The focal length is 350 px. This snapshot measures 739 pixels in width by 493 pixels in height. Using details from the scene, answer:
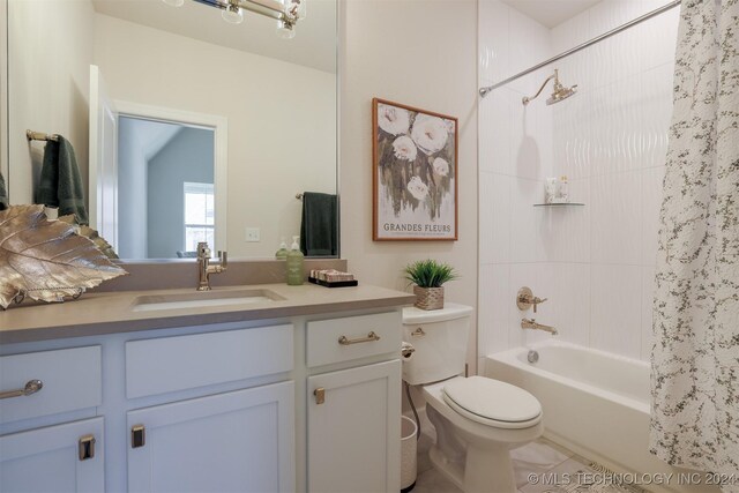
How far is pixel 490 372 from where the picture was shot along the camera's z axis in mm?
2070

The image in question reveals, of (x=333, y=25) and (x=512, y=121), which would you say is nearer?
(x=333, y=25)

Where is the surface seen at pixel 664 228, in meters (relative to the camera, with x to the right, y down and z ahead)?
(1.09, -0.07, 1.28)

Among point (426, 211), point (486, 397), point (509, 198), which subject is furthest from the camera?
point (509, 198)

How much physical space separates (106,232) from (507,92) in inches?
88.7

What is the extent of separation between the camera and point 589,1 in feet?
7.14

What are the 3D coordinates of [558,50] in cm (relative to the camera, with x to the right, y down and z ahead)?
(133, -138, 243)

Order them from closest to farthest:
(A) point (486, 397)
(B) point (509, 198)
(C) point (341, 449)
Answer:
(C) point (341, 449) → (A) point (486, 397) → (B) point (509, 198)

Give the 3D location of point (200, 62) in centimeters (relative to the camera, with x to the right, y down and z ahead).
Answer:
(-66, -72, 135)

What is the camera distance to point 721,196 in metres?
1.09

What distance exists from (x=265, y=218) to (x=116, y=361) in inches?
32.2

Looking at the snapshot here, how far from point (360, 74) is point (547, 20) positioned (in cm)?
162

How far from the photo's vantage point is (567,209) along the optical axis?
2.35 meters

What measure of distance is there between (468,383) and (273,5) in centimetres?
180

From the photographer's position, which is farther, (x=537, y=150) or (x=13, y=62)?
(x=537, y=150)

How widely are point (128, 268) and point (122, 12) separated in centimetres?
92

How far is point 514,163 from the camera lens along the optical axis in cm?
222

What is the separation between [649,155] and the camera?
196 centimetres

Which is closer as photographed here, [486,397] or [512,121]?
[486,397]

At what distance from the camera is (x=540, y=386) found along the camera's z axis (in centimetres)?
183

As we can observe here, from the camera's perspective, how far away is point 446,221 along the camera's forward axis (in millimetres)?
1912

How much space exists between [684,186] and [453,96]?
1.17 metres

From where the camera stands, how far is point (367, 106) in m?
1.68
